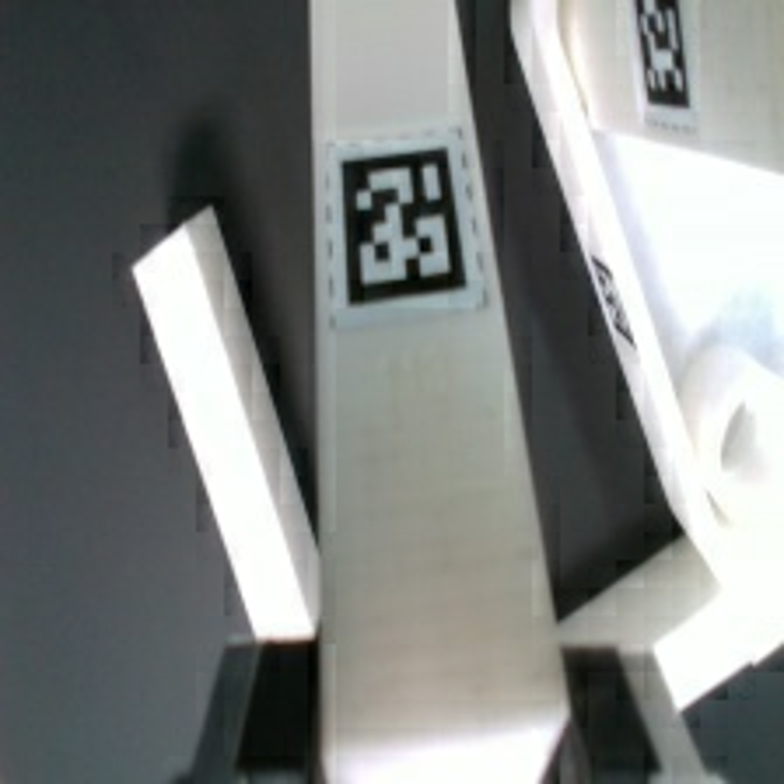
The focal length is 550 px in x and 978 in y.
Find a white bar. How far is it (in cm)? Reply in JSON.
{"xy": [187, 285], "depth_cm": 18.5}
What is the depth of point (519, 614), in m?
0.075
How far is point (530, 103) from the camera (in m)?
0.207
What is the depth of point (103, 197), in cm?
20.9
